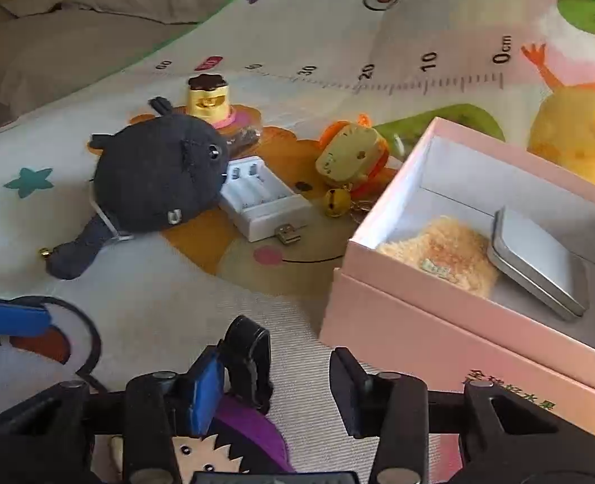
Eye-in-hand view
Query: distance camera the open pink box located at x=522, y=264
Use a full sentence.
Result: From the lens, the open pink box located at x=522, y=264 is about 241 millimetres away.
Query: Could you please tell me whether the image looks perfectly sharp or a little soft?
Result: The image looks a little soft, with fine details slightly blurred.
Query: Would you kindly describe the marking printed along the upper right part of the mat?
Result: It is a ruler-like scale with tick marks and numbers.
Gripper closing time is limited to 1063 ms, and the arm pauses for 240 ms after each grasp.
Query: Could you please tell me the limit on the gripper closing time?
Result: 1063 ms
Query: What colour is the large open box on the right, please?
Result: The box is pink on the outside.
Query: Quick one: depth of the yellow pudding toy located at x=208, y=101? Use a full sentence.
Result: The yellow pudding toy located at x=208, y=101 lies at roughly 392 millimetres from the camera.
